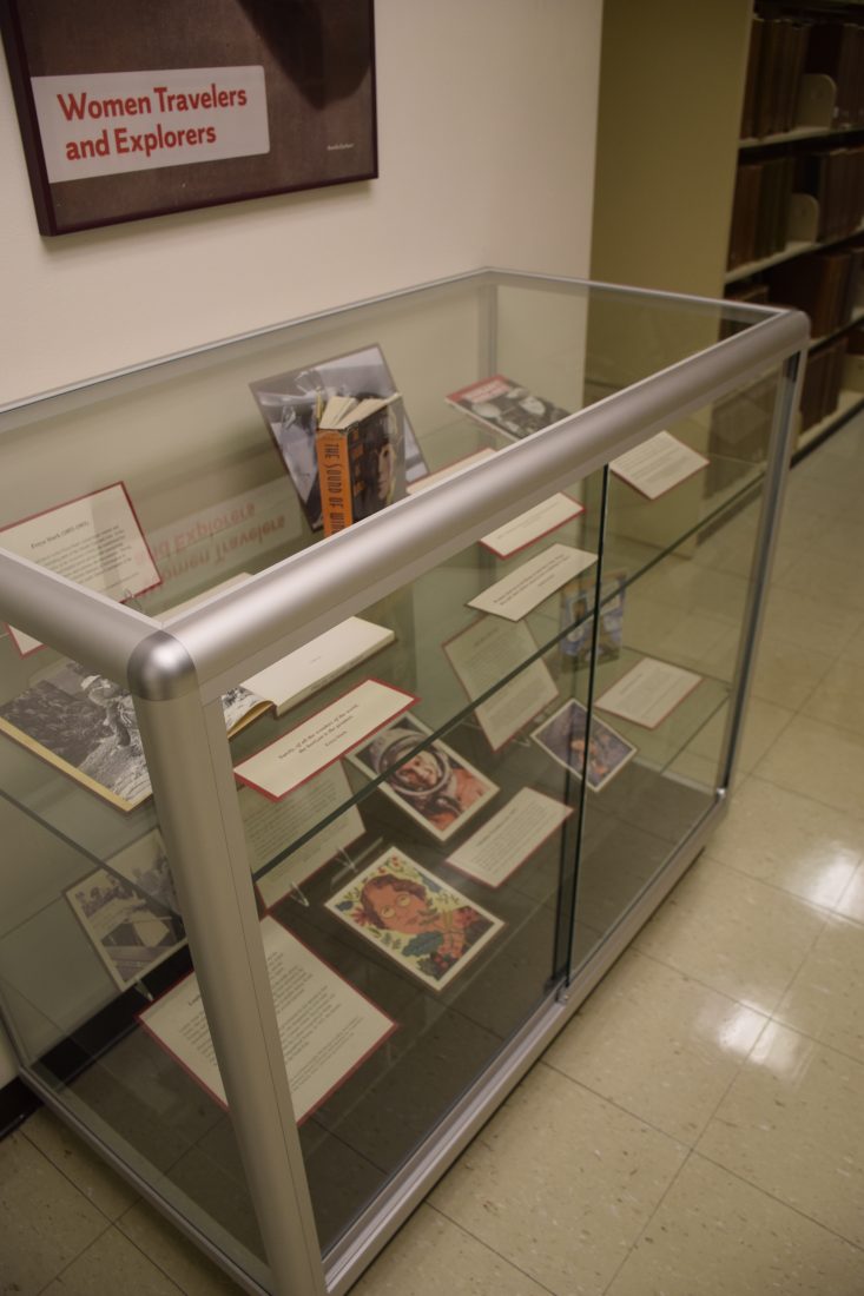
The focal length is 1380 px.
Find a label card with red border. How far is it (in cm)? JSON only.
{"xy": [299, 1019], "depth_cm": 161.4}
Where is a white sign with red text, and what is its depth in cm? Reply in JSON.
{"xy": [149, 119], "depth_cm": 158.3}
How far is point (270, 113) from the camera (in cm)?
171.7
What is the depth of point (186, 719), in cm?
114.7
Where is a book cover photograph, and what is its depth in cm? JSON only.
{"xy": [307, 410], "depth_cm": 180.1}
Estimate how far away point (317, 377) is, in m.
1.842
